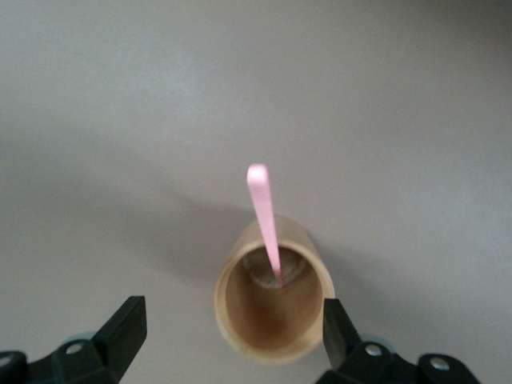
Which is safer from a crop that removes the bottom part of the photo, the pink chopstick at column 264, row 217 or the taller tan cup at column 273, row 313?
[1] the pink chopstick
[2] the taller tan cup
1
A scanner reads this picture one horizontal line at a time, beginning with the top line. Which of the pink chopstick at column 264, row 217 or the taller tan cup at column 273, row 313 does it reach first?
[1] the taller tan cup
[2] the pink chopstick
2
